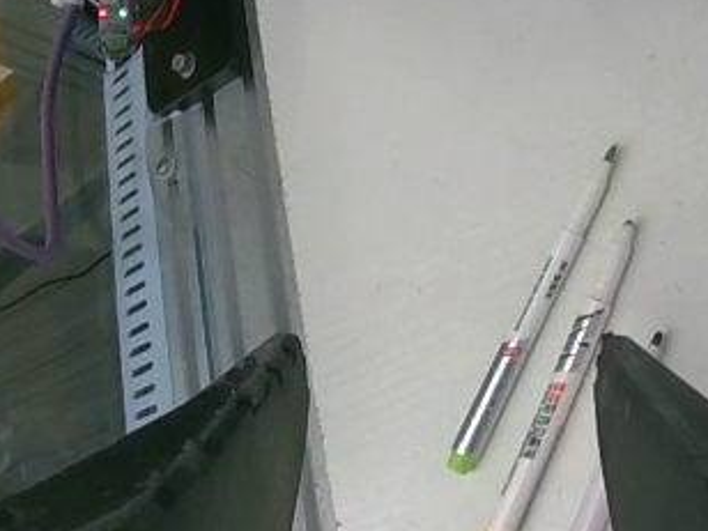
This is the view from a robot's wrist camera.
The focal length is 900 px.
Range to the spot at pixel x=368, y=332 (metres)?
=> The camera is 0.383 metres from the spot at pixel x=368, y=332.
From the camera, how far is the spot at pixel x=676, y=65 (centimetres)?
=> Roughly 31.6 centimetres from the viewpoint.
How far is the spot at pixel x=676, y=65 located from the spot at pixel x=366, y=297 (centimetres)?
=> That's roughly 15.9 centimetres.
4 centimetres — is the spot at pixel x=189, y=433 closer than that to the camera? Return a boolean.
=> false
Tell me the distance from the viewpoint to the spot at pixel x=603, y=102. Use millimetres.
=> Roughly 332 millimetres from the viewpoint.
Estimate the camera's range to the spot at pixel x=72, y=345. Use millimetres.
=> 524 millimetres from the camera.
